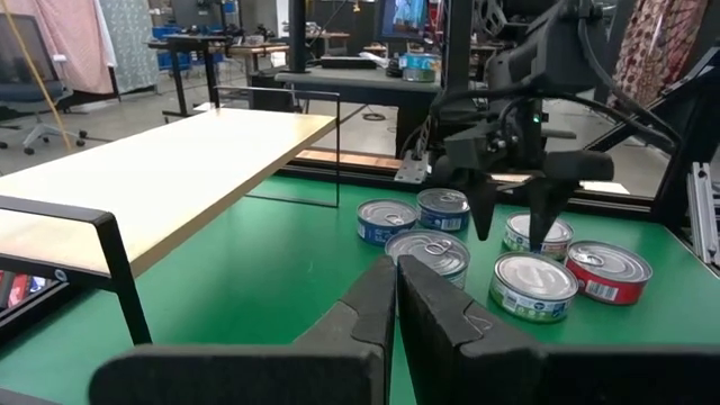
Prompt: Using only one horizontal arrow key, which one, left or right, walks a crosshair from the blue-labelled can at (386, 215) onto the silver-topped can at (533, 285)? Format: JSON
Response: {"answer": "right"}

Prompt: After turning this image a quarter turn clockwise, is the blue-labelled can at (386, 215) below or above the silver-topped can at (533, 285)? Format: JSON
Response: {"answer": "above"}

